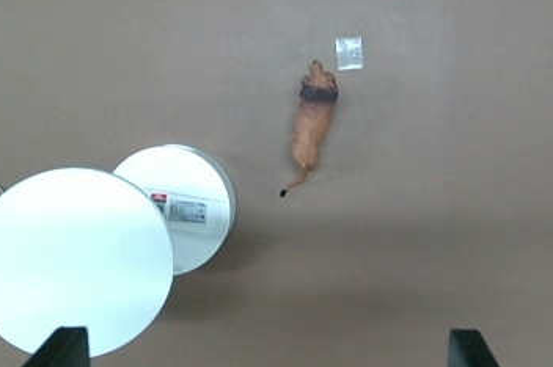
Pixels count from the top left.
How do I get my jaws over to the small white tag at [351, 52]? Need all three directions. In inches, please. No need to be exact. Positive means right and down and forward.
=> (2, -3, 17)
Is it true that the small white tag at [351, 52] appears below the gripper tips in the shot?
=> no
